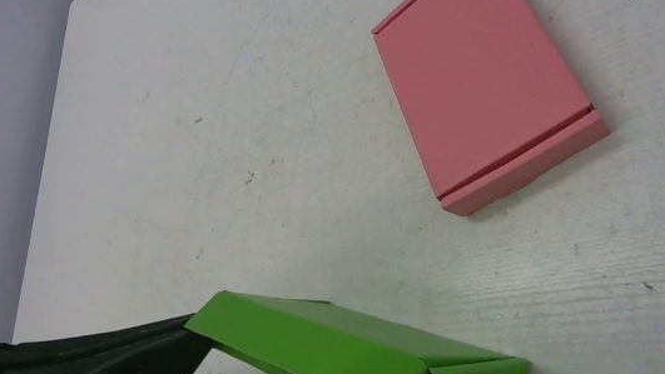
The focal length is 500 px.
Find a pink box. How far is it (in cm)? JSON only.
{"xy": [495, 105], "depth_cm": 22.4}
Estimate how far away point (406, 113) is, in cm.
25.7
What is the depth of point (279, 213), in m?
0.34
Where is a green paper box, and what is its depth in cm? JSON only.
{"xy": [381, 369], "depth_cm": 15.0}
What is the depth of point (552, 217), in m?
0.22
